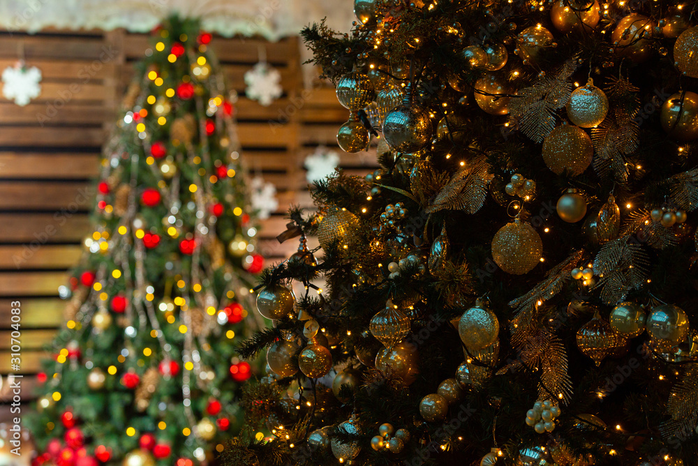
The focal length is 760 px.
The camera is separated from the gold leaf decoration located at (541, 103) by 1.099 m.
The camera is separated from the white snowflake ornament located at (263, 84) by 3.261 m.
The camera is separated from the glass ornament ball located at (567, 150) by 1.076 m.
